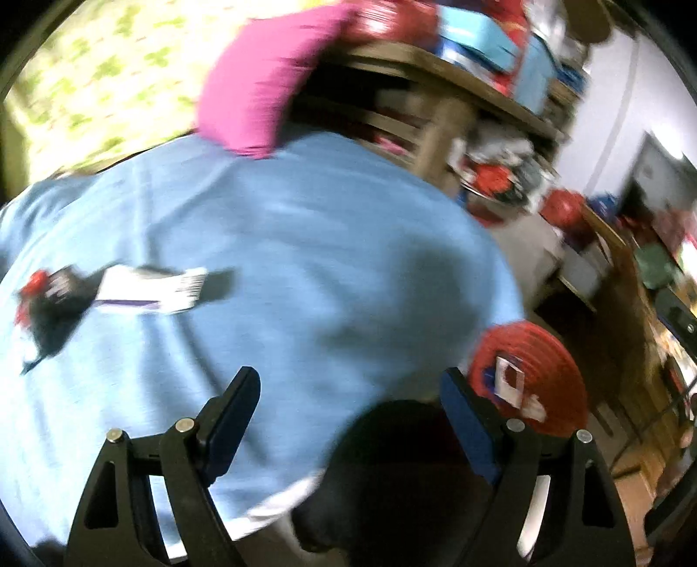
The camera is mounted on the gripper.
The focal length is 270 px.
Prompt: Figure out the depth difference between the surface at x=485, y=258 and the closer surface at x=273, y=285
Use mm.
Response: 75

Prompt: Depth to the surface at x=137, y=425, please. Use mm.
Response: 142

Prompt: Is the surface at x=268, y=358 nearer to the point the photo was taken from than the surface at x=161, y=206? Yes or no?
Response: yes

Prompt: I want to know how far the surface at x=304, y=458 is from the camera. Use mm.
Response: 170

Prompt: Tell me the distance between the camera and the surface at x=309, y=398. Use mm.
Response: 195

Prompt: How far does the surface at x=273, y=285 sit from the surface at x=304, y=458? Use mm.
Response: 158

